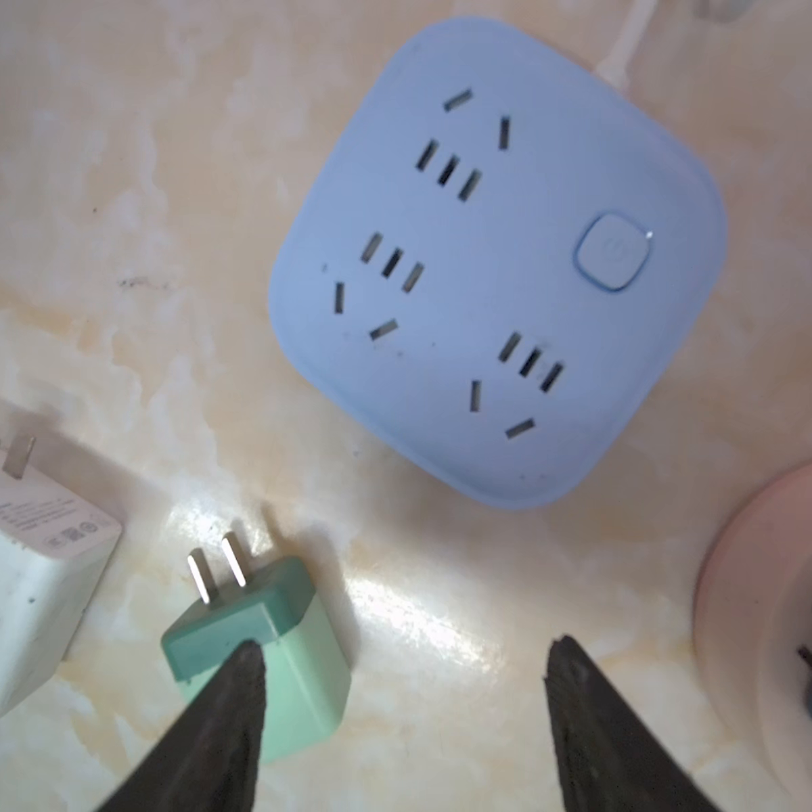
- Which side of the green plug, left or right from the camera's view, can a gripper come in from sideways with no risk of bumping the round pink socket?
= left
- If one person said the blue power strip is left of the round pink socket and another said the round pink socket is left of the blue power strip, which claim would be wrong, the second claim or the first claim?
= the second claim
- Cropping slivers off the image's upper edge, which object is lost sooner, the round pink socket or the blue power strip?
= the blue power strip
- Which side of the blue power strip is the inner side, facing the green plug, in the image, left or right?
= left
